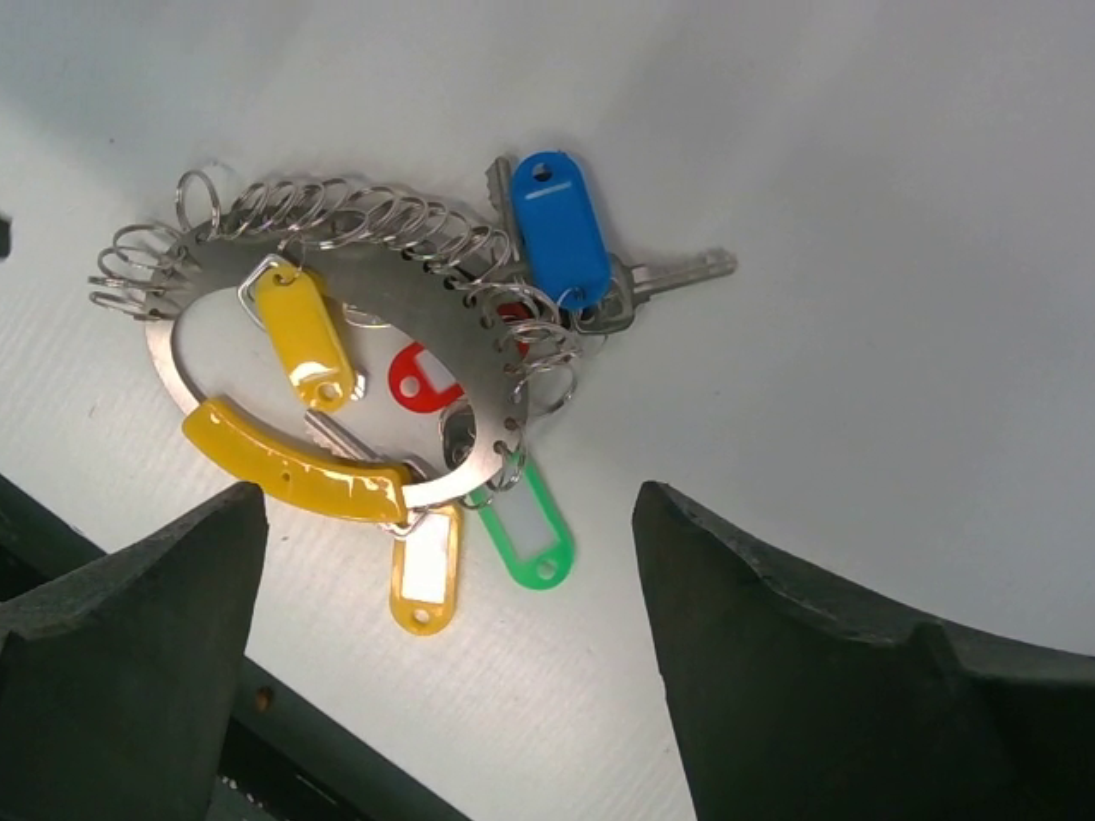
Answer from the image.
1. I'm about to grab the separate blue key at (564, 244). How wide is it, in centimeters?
2.2 cm.
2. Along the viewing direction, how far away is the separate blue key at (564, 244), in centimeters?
21.8 cm.
